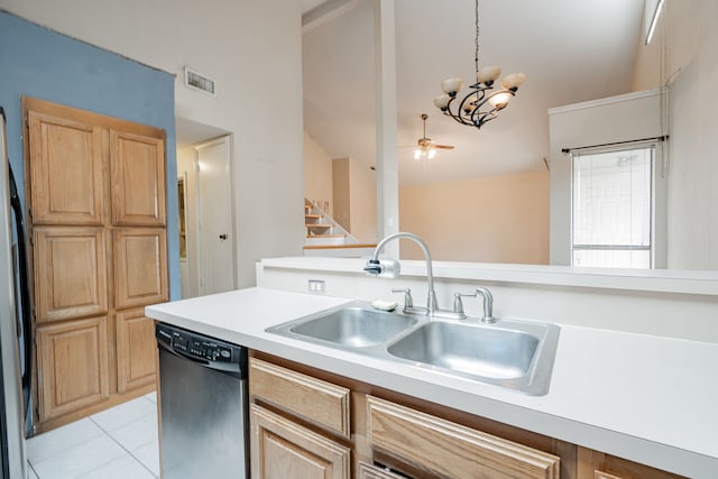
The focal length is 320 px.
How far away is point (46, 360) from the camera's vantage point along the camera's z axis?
1878mm

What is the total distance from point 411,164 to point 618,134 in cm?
439

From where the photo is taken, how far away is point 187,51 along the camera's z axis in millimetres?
2963

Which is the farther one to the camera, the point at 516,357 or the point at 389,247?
the point at 389,247

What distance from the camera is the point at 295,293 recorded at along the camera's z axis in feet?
5.77

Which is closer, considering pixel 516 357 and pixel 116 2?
pixel 516 357

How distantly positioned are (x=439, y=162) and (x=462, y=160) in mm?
495

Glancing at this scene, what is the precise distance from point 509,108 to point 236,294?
516 cm

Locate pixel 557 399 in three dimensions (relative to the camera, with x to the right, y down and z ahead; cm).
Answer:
(39, 31, 62)

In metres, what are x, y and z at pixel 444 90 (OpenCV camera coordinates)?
(0.84, -1.47, 3.15)

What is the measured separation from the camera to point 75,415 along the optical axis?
78.5 inches

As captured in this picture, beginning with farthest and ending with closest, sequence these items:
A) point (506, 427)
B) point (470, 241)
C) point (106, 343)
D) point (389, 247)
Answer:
point (470, 241), point (389, 247), point (106, 343), point (506, 427)

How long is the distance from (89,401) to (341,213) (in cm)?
598

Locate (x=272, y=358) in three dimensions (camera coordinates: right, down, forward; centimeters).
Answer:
(-28, 38, 102)

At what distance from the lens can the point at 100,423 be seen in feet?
6.57

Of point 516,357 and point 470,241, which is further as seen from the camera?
point 470,241

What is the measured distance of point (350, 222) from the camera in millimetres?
7590

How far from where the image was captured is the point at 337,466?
0.86 metres

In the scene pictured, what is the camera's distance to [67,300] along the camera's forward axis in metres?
1.97

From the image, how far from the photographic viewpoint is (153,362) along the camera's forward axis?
2.38 meters

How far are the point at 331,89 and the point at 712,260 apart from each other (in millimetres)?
5465

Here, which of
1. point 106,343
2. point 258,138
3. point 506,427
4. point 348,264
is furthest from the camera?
point 258,138

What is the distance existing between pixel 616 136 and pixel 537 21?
5.83 feet
